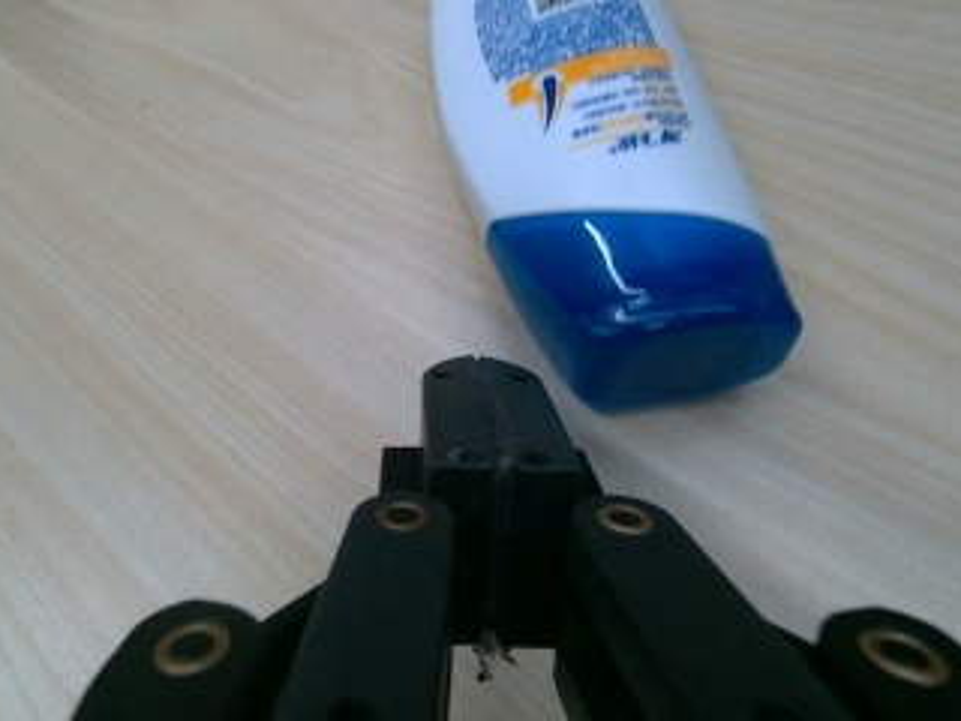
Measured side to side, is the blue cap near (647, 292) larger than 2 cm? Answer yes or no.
Yes.
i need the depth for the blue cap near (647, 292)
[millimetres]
Approximately 117 mm.
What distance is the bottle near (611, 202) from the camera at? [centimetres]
Approximately 12.6 cm.
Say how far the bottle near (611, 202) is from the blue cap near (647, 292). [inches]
Approximately 0.8 in.
